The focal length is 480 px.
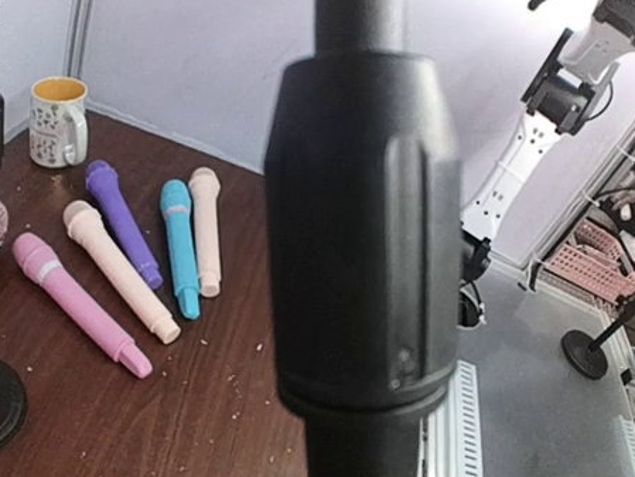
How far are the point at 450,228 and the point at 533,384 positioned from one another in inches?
29.41

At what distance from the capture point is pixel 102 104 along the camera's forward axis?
89.1 centimetres

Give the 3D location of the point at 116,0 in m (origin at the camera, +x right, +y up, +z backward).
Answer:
(-0.375, 0.443, -0.764)

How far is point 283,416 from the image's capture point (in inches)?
19.84

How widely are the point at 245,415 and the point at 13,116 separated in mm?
657

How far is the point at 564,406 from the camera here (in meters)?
0.664

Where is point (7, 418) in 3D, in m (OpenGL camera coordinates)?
(-0.301, -0.162, -0.369)

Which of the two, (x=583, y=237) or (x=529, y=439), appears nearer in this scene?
(x=529, y=439)

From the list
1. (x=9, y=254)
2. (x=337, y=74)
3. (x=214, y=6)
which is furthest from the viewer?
(x=214, y=6)

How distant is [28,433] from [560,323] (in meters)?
0.892

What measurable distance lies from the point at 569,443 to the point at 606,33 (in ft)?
1.879

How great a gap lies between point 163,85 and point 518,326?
793mm

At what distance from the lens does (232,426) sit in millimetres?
473

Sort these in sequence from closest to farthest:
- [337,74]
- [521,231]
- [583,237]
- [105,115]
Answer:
[337,74], [105,115], [521,231], [583,237]

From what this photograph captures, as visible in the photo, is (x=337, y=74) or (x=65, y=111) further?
(x=65, y=111)

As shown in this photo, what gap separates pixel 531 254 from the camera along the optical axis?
918 mm

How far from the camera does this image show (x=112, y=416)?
0.432 meters

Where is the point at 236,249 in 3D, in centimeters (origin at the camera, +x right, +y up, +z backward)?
(-11.6, -1.6, -68.4)

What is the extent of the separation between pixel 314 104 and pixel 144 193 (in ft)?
2.340

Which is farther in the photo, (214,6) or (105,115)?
(105,115)

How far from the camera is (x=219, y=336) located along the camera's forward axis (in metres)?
0.559

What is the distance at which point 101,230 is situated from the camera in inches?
22.42

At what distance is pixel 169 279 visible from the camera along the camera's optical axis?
0.596m
